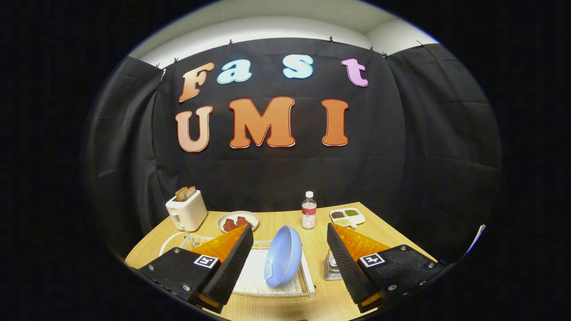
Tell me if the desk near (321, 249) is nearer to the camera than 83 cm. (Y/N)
Y
